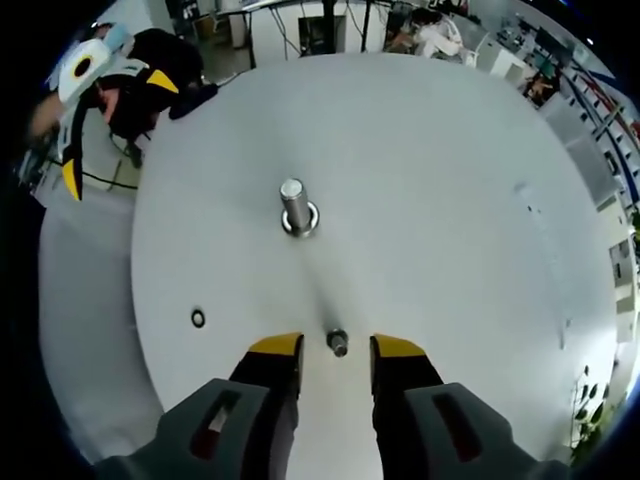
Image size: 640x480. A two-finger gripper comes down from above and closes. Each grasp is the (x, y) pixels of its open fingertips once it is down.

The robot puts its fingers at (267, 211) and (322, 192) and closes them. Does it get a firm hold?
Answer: Yes

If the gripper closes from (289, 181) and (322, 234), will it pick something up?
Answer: Yes

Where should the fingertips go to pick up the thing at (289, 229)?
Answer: [[278, 217], [316, 202]]

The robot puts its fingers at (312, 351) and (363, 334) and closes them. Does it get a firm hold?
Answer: Yes

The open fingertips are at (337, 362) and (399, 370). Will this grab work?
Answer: No

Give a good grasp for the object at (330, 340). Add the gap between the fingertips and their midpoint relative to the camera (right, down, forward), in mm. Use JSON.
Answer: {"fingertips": [[318, 347], [356, 335]], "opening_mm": 33, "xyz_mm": [9, 81, 163]}

